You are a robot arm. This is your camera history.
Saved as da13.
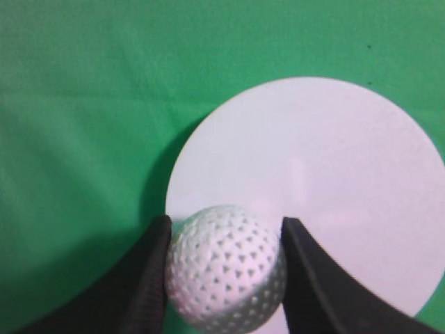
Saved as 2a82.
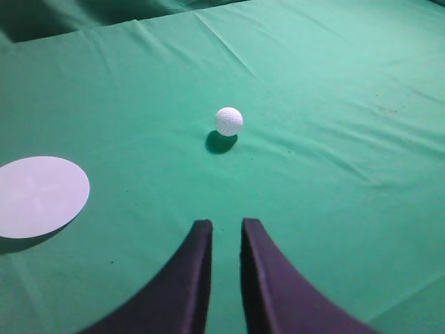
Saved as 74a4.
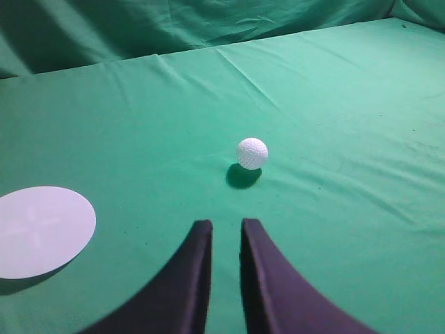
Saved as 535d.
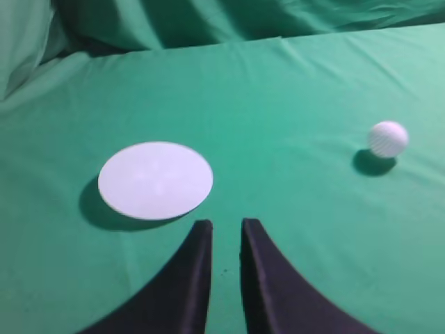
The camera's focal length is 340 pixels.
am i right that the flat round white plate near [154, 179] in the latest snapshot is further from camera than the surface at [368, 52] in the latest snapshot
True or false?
False.

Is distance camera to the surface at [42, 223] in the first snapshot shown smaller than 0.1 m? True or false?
False.

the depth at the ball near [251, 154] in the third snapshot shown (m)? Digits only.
0.410

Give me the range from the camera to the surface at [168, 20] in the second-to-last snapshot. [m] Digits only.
0.718

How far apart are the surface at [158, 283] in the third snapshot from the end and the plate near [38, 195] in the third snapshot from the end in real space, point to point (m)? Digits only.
0.370

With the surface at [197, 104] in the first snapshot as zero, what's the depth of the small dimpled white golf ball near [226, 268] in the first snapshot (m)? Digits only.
-0.075

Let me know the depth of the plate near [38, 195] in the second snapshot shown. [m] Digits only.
0.392

